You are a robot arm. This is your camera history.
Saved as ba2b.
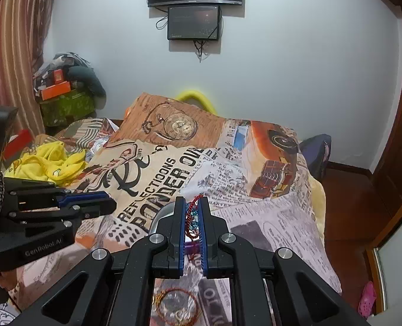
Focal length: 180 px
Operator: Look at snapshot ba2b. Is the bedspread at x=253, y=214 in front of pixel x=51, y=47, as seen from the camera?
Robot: Yep
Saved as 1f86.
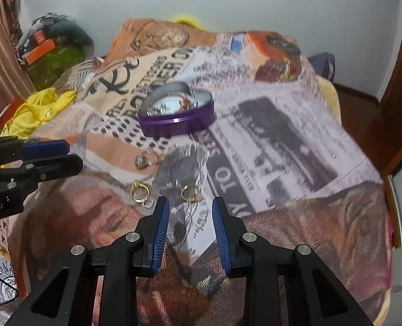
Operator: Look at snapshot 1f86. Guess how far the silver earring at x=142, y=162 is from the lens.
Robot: Approx. 7.9 inches
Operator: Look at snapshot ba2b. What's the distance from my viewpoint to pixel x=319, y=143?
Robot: Approx. 47.7 inches
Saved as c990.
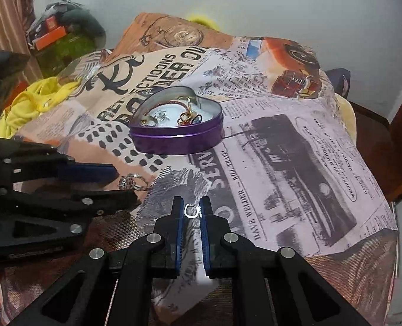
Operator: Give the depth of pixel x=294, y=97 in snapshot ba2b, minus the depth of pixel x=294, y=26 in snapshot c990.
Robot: 14.3 inches
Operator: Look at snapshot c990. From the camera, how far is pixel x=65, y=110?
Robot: Approx. 7.9 inches
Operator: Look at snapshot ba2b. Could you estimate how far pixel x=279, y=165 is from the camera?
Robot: Approx. 22.6 inches
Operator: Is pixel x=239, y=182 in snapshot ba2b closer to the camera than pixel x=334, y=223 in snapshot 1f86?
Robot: Nope
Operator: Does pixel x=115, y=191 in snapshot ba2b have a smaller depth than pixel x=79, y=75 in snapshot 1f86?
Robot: Yep
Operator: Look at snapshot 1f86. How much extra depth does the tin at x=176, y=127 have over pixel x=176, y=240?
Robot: Approx. 3.1 inches
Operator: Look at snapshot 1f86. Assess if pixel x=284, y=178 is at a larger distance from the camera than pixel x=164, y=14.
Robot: Nope
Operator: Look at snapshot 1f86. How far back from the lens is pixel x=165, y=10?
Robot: Approx. 40.1 inches
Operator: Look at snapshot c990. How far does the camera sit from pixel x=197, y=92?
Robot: Approx. 10.7 inches
